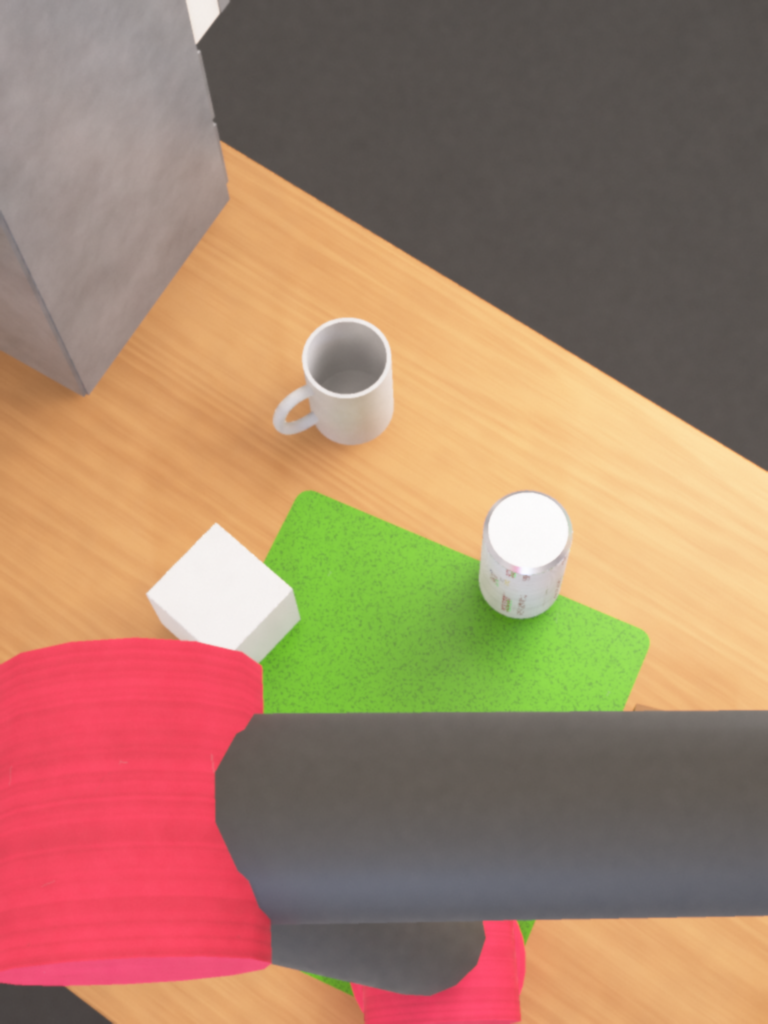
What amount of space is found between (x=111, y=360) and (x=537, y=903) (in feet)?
2.99

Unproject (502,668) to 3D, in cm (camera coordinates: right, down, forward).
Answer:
(9.4, 12.4, 130.3)

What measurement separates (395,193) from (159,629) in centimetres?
101.7

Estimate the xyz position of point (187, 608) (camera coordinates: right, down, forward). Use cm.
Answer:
(-14.8, 7.3, 124.2)

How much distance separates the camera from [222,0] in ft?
4.16

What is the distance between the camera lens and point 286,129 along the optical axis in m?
2.22

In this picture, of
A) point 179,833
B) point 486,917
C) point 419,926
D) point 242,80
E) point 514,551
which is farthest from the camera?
point 242,80

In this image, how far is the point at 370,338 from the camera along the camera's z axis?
1.32 m

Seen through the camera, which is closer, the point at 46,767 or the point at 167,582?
the point at 46,767

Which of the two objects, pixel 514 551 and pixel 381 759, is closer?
pixel 381 759

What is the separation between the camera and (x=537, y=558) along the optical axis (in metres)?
1.21

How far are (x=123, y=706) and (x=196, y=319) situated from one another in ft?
2.93

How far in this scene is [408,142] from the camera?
2204 millimetres

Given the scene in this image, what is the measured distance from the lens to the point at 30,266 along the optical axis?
46.74 inches

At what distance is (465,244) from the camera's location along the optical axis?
214.9 cm

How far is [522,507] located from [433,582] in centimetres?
14.0

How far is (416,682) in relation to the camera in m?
1.30
